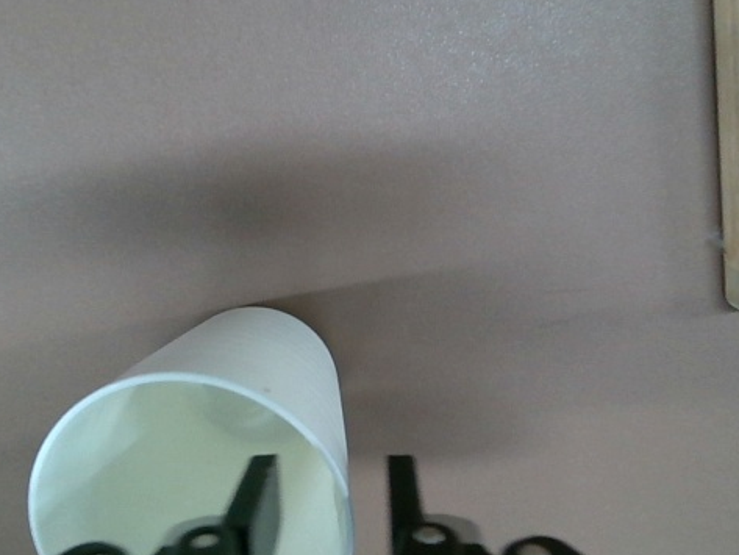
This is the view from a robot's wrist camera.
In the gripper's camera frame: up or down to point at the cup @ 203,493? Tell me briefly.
In the picture, down.
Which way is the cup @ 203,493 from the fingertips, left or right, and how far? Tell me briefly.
Roughly 4.2 cm left.
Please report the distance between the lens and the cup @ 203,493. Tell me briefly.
Estimated at 19.2 cm.
